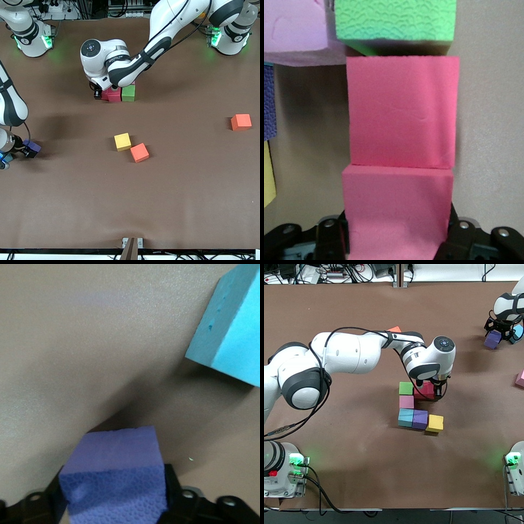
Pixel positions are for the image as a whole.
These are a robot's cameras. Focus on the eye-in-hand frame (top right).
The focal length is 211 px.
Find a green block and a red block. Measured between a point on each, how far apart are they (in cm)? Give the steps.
Green block: at (396, 21), depth ≈ 10.3 cm
Red block: at (397, 211), depth ≈ 11.2 cm
Difference across the image ≈ 9.7 cm
Depth difference = 11.2 − 10.3 = 0.9 cm
Distance = √(difference across the image² + depth difference²) = √(9.7² + 0.9²) = 9.7 cm
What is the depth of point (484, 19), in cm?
15.2
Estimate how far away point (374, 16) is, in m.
0.103
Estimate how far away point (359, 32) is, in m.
0.105
